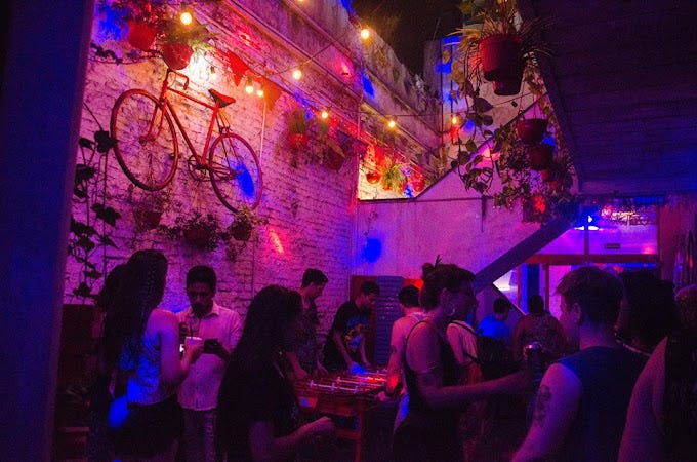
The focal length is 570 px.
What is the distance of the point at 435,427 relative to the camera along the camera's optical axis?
2.68 metres

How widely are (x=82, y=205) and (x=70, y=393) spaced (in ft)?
5.72

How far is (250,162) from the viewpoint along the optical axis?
7.53m

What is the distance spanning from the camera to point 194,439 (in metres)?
4.19

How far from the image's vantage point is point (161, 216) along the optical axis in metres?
6.05

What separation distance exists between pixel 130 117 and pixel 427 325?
14.1ft

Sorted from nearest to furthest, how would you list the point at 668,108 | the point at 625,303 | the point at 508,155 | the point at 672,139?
1. the point at 625,303
2. the point at 668,108
3. the point at 672,139
4. the point at 508,155

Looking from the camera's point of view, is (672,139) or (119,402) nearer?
(119,402)

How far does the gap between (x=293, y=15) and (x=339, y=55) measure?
4.60 feet

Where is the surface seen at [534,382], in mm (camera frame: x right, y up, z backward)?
(794, -645, -2443)

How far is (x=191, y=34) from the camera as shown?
584 cm

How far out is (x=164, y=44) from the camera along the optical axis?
18.9 ft

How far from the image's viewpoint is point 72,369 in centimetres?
452

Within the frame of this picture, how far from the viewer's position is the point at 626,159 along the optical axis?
207 inches

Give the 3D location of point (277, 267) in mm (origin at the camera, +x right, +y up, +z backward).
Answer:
(-984, -503, -7910)

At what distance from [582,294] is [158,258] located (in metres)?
1.96

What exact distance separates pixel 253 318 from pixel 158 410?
0.89 m

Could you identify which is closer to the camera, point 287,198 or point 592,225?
point 287,198

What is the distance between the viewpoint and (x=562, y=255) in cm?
1367

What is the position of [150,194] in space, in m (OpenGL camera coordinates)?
(-2.07, 0.38, -5.98)

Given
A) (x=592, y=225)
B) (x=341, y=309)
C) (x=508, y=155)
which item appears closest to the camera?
(x=508, y=155)

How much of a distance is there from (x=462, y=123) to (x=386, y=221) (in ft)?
16.6
